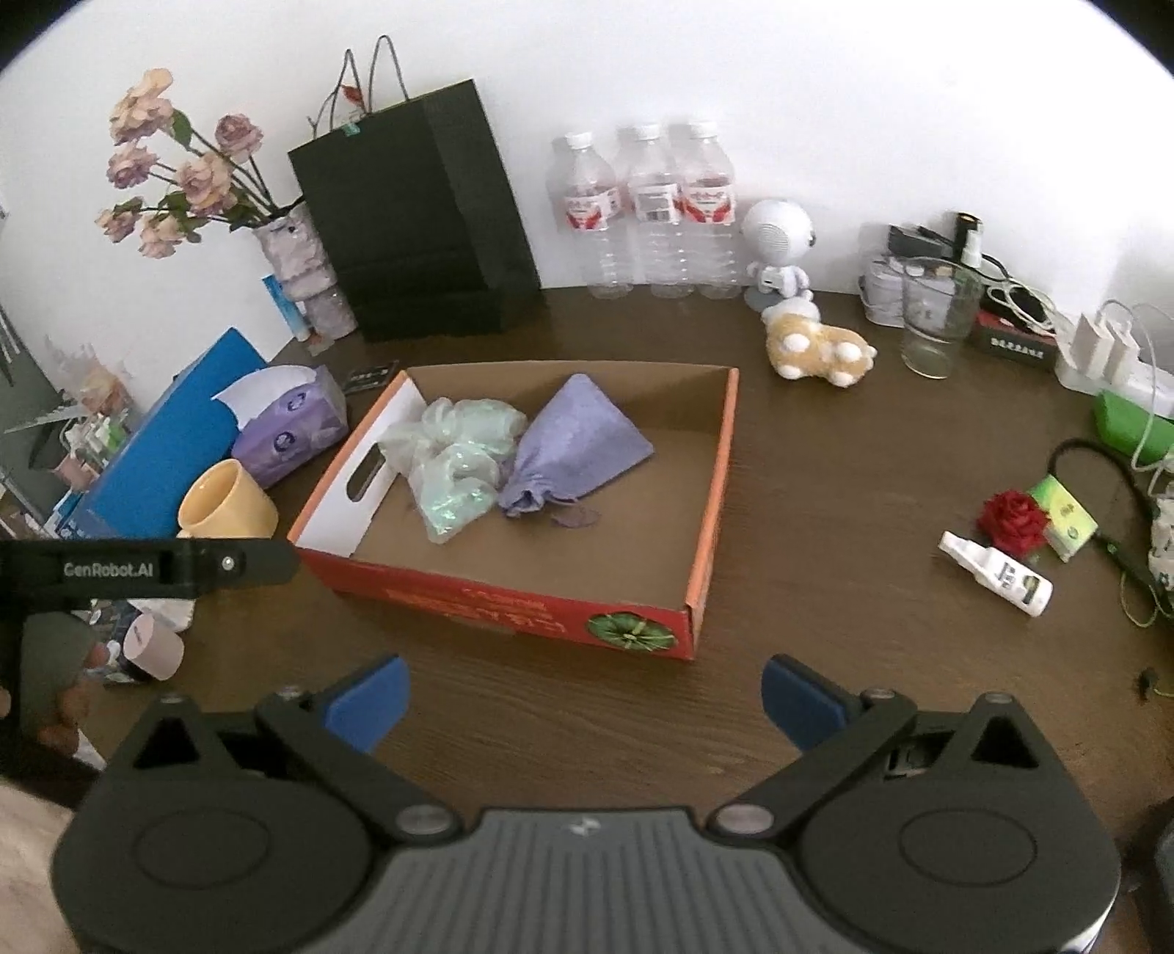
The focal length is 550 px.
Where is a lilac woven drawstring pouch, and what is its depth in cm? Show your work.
Pixel: (580, 442)
Edge pixels: (505, 514), (618, 408)
Apparent size = sqrt((618 - 505)**2 + (514 - 408)**2) = 155 px
Real size ~ 13.2 cm
Distance from the camera = focal length * real size / apparent size = 550 * 13.2 / 155 = 46.8 cm
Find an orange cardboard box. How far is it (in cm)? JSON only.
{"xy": [625, 581], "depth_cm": 40.7}
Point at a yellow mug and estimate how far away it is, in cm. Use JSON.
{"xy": [226, 501], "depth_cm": 46.3}
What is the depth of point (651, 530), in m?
0.430
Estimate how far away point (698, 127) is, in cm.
46.5
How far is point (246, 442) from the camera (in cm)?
54.9
